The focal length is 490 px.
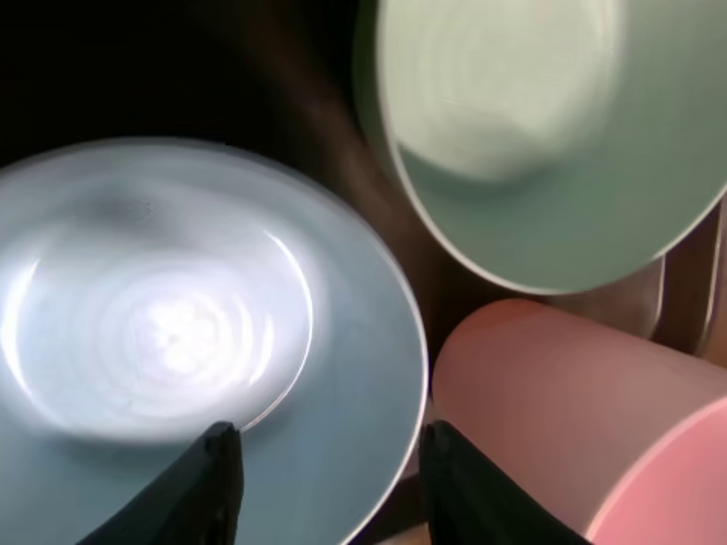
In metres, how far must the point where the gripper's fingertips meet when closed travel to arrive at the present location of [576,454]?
0.062

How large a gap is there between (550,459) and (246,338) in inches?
3.56

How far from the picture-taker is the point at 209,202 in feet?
0.438

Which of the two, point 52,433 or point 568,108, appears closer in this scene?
point 52,433

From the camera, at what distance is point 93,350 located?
0.135m

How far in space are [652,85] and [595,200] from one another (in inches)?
1.58

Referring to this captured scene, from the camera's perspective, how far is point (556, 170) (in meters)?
0.165

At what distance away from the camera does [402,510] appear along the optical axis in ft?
0.643

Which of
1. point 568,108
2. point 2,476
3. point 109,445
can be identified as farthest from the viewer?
point 568,108

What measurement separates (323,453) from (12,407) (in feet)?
0.282

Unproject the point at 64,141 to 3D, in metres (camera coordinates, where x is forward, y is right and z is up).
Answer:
(0.118, -0.075, 0.033)

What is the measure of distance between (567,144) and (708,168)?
40 millimetres

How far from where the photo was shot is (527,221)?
153 mm

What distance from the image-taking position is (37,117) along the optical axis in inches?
4.48

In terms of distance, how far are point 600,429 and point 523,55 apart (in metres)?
0.111

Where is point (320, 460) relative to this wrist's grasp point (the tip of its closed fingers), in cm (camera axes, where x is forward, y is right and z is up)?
(4.7, -0.4, -2.1)

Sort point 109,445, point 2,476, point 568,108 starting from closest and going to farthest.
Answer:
point 2,476, point 109,445, point 568,108

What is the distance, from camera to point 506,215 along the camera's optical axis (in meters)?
0.155

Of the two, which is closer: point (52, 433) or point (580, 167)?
point (52, 433)

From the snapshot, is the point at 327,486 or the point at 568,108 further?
the point at 568,108

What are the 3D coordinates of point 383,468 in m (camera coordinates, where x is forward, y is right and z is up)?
(0.127, 0.005, -0.051)

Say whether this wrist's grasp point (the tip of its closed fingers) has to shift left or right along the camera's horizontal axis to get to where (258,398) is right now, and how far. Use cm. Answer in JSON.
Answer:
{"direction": "left", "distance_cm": 2.7}

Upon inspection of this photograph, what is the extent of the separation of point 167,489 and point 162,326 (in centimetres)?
8.3

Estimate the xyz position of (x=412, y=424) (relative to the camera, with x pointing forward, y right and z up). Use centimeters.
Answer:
(12.3, 1.2, -3.8)

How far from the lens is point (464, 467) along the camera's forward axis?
0.075m

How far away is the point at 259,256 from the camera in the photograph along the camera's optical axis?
0.475 feet

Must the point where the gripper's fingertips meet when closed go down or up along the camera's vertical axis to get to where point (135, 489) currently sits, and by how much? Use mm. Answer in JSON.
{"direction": "down", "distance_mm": 31}
